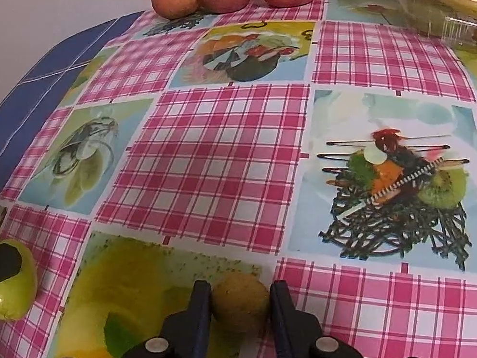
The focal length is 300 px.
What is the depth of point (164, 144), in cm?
19.7
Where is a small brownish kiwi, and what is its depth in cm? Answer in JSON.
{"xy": [241, 302], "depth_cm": 10.7}
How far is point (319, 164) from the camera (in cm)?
15.8
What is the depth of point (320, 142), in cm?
16.4
